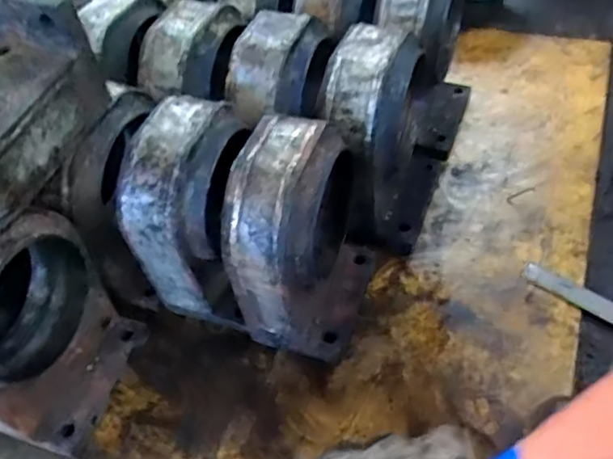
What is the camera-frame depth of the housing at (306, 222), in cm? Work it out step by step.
Edge pixels: (296, 116), (296, 351)
Actual span across the view ≈ 31.5 cm
Span in the image = 351 − 116 = 235 px
Focal length ≈ 590 px
Depth = focal length × actual span ÷ span in the image = 590 × 31.5 ÷ 235 = 79.1 cm
